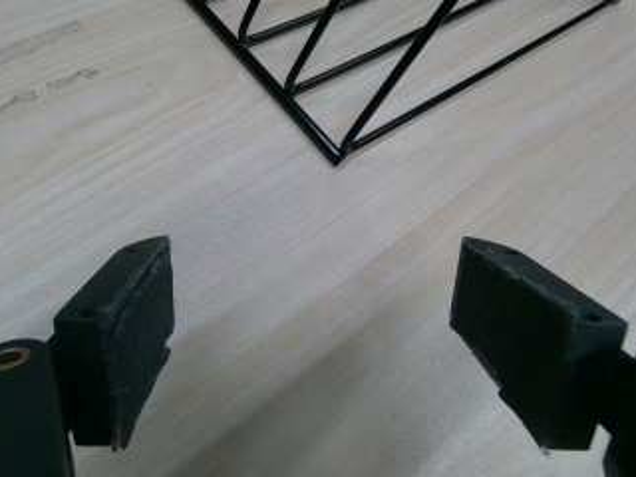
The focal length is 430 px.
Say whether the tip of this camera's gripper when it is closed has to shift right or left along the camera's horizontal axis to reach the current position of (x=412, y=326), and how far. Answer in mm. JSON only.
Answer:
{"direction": "right", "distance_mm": 31}

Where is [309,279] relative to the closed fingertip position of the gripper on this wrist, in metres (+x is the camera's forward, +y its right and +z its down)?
(0.024, -0.002, 0.005)

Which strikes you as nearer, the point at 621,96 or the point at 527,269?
the point at 527,269

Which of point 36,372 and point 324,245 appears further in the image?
point 324,245

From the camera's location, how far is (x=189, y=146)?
15.0cm

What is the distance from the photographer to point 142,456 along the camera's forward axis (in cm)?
10.8

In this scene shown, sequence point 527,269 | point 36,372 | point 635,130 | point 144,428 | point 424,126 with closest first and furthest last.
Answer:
point 36,372 < point 527,269 < point 144,428 < point 424,126 < point 635,130

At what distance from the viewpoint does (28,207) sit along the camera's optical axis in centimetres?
12.9

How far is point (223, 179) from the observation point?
0.483 ft

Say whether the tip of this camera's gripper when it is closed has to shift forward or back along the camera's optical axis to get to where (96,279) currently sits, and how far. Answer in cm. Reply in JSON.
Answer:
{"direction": "back", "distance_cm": 4.1}

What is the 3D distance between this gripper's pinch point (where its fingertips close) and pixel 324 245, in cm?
3.1

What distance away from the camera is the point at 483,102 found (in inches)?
7.38

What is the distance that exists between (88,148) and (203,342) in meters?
0.079

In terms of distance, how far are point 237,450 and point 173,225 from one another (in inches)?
2.75

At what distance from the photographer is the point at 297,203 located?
14.9 centimetres

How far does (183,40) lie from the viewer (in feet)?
0.563

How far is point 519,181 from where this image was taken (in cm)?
17.2

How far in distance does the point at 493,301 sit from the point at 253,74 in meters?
0.128

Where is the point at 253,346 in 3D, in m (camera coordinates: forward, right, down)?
(0.126, -0.019, 0.032)

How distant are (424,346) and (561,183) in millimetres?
91

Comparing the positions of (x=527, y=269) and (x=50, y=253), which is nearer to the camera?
(x=527, y=269)

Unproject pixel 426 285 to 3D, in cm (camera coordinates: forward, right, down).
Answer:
(14.5, 3.5, 1.5)

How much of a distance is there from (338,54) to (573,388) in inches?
6.10

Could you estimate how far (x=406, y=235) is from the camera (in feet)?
0.499

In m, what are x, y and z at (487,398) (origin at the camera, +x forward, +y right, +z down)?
(0.133, 0.050, 0.048)

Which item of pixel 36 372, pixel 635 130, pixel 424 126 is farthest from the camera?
pixel 635 130

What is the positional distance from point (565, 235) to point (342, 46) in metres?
0.116
